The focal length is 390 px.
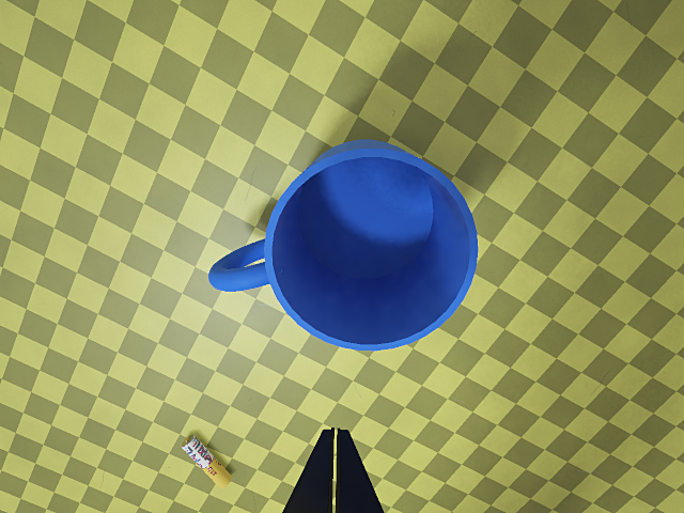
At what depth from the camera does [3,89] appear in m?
0.208

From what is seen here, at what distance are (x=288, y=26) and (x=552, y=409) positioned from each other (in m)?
0.282

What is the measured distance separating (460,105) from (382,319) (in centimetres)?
11.8

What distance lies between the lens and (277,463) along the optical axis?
285 mm

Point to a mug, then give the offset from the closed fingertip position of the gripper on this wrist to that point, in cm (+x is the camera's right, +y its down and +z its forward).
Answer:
(362, 248), offset (1.4, -5.4, 12.0)

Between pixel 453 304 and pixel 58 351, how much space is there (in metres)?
0.257

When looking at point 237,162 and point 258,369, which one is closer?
point 237,162

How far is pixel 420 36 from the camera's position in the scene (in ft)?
0.640

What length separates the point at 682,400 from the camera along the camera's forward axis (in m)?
0.259

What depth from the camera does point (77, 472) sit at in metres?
0.293

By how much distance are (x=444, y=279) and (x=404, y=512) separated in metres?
0.219

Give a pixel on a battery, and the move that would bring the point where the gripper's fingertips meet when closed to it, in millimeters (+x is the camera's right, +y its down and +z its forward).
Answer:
[206, 461], offset (-92, 93, 167)

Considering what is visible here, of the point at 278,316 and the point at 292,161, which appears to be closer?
the point at 292,161

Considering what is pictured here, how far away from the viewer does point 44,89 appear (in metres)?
0.207

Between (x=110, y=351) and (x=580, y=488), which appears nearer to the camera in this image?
(x=110, y=351)

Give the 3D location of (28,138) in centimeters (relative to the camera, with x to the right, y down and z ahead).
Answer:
(-17.2, -6.5, 21.6)

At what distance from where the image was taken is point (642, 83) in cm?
19.9

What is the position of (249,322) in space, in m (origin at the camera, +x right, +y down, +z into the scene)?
(-0.058, 0.041, 0.249)

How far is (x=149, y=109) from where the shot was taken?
209mm
